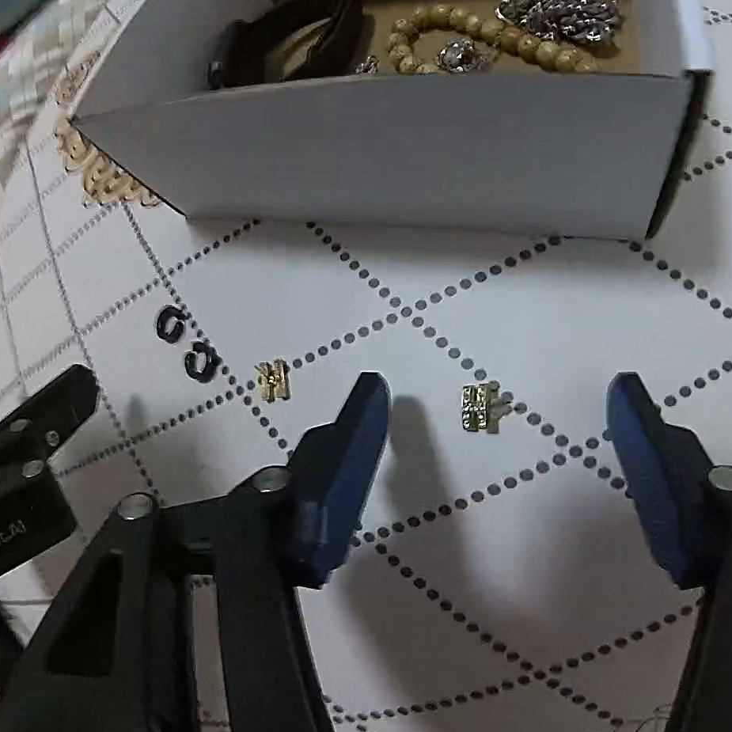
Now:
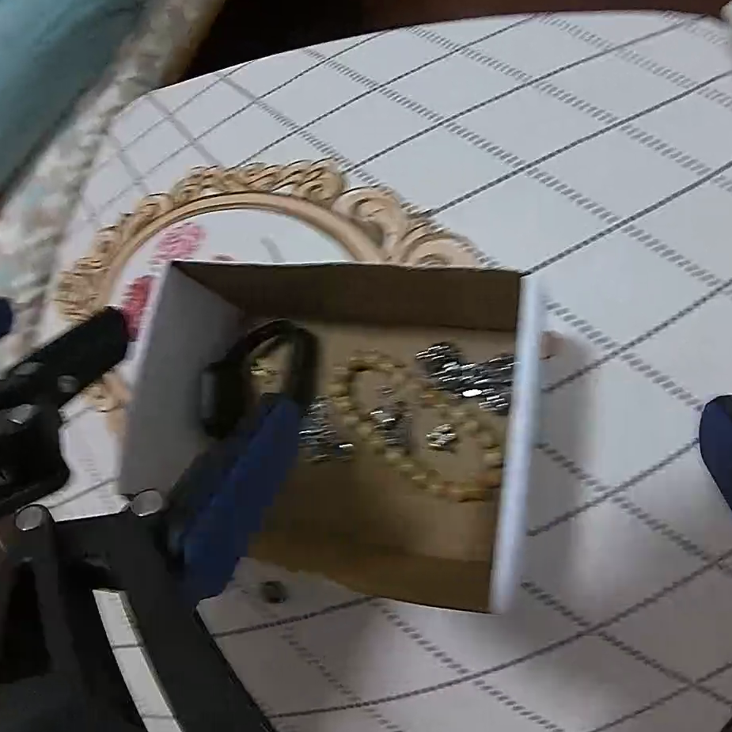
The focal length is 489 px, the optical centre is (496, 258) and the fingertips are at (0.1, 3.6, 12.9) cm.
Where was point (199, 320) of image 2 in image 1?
out of view
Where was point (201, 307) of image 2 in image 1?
out of view
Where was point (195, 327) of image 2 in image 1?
[217, 2]
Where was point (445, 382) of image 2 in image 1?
[536, 17]
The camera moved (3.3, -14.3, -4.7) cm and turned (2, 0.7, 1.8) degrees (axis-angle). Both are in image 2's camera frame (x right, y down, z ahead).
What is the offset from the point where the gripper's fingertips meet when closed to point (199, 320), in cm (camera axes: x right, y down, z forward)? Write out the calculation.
Same point in image 1: out of view, so can't triangulate
Estimated depth ≈ 21.7 cm
Right of the camera ≈ -15.4 cm
Down from the camera ≈ 3.2 cm
From the fingertips = (right, down, depth) − fingertips = (-15.4, 3.2, 21.7) − (0.1, 3.6, 12.9) = (-15.5, -0.4, 8.8) cm
Would closing now pinch that exact spot? no
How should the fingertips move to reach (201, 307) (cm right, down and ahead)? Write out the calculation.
Same point in image 1: out of view, so can't triangulate
Estimated depth ≈ 21.9 cm
Right of the camera ≈ -15.3 cm
Down from the camera ≈ 2.5 cm
From the fingertips = (right, down, depth) − fingertips = (-15.3, 2.5, 21.9) − (0.1, 3.6, 12.9) = (-15.4, -1.1, 9.0) cm
Would closing now pinch that exact spot? no
